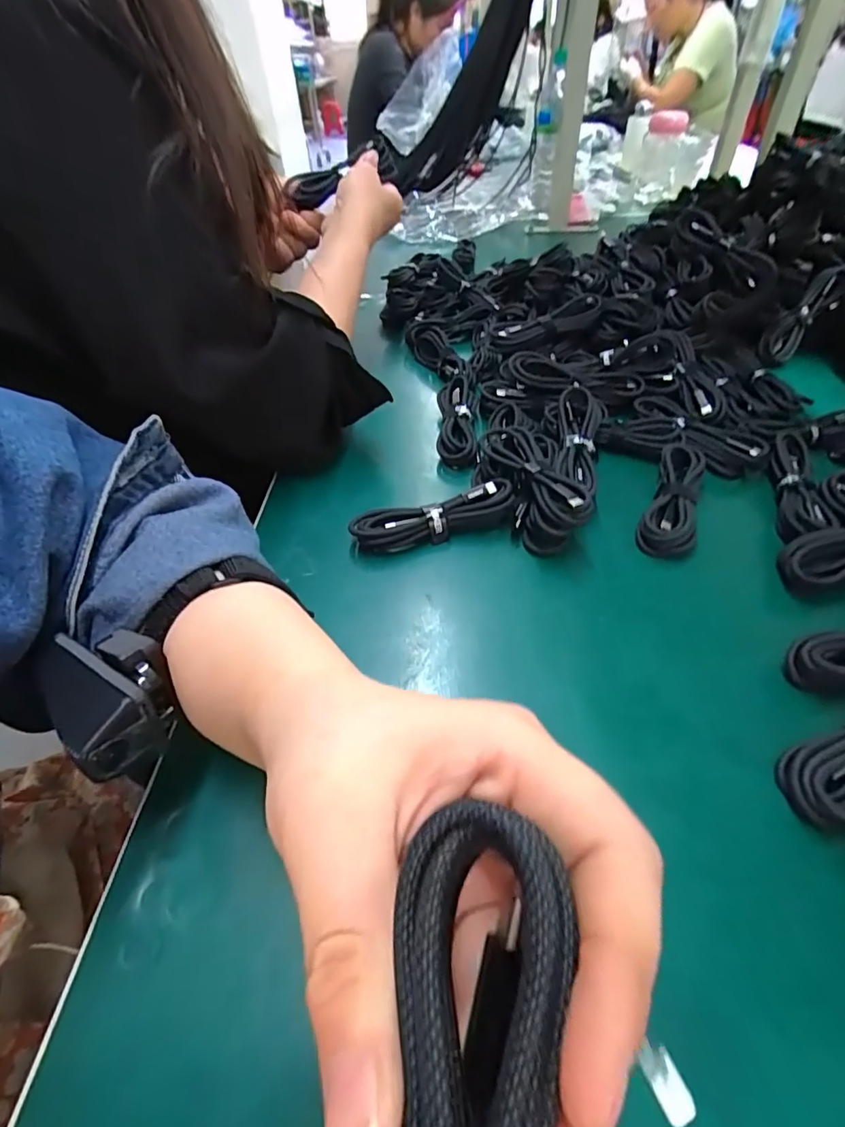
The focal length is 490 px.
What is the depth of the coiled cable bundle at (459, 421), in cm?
43.9
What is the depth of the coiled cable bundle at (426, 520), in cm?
35.0
